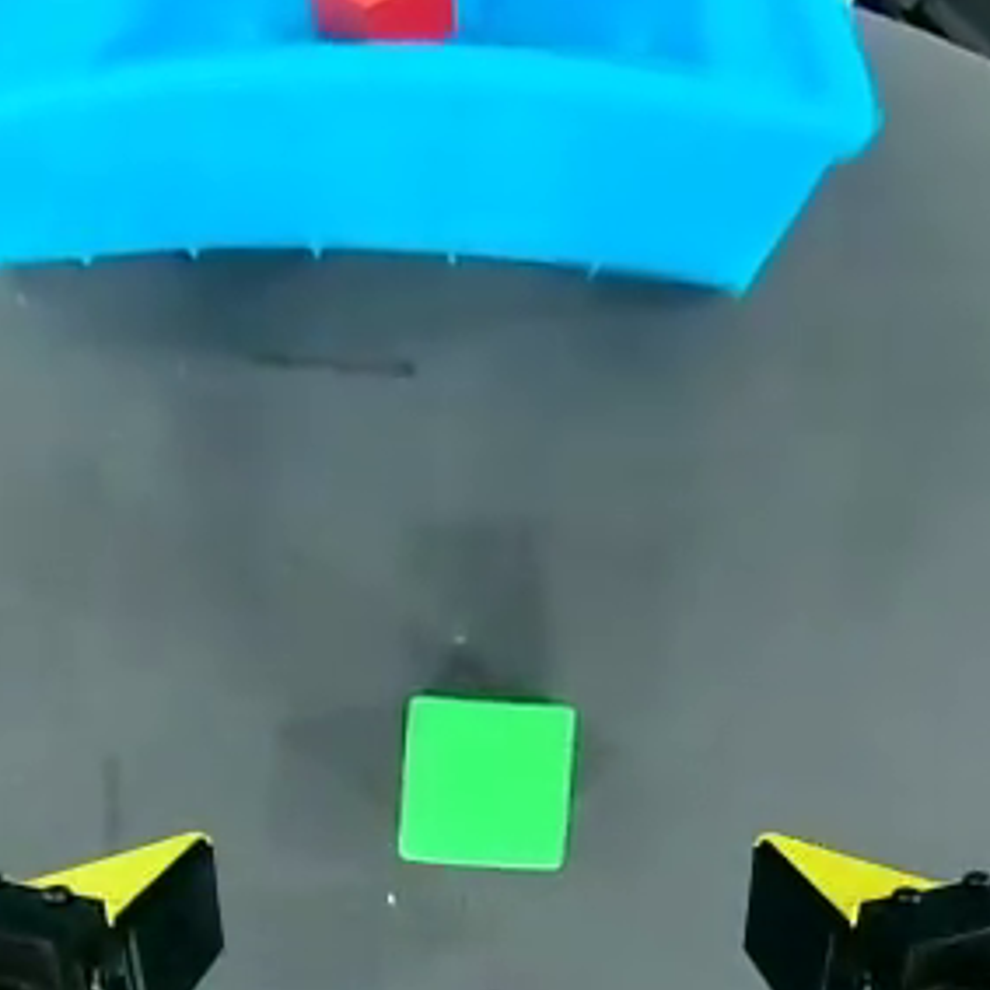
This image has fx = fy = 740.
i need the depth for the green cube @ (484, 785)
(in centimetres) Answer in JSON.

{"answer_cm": 12.2}

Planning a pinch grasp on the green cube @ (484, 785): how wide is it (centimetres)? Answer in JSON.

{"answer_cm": 2.9}

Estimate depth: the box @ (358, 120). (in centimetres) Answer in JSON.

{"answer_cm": 11.5}

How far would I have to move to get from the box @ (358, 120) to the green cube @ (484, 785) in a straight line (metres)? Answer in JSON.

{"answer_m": 0.122}

